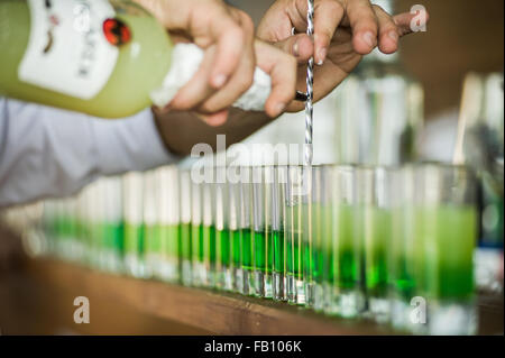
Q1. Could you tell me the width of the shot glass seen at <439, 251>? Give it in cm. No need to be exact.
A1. Just about 4 cm.

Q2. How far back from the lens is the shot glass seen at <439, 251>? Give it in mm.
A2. 510 mm or so.

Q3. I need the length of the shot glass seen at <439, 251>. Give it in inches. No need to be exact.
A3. Best guess, 4 in.

